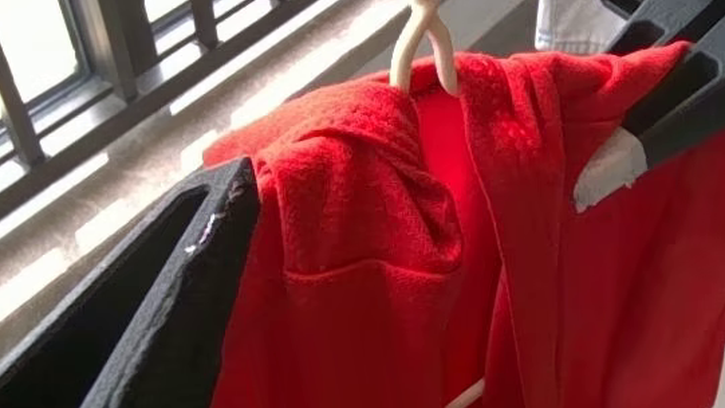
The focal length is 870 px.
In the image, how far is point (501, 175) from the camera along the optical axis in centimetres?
19.5

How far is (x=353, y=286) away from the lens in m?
0.176

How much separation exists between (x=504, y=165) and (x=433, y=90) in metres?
0.025

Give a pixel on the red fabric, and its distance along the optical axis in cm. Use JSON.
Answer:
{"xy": [343, 373], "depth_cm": 18.0}

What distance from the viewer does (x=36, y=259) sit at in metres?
0.969

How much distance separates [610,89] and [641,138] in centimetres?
2.1

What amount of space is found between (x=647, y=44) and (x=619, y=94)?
43mm

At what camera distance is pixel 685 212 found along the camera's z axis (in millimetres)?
278

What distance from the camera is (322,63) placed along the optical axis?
1.222 metres

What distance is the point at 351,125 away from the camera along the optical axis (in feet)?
0.591

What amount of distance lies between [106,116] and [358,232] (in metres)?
0.909

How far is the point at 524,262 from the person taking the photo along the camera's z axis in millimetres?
201

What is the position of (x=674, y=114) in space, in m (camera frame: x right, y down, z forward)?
(0.088, -0.025, 0.236)

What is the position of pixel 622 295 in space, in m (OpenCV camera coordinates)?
(0.089, 0.031, 0.289)

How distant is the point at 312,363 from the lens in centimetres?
17.8
